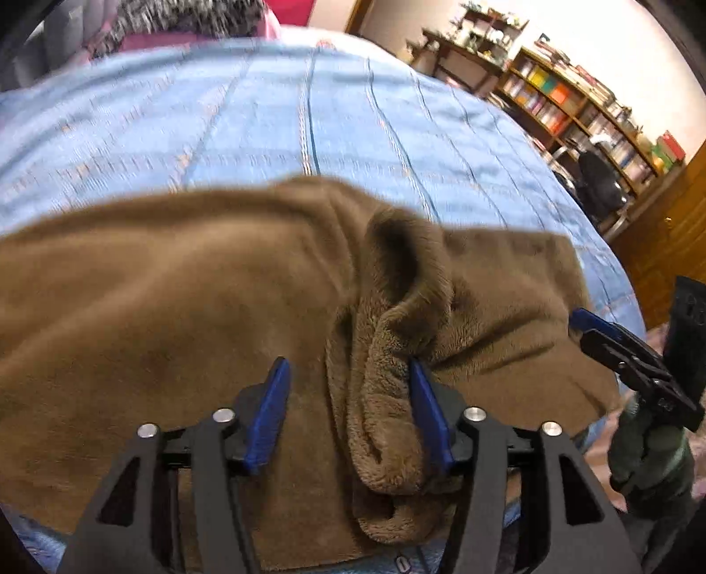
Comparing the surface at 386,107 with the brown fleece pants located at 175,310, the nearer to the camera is the brown fleece pants located at 175,310.
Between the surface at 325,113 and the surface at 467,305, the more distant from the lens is the surface at 325,113.
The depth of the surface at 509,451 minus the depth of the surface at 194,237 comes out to -3 in.
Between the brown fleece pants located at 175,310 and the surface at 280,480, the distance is 4 in.
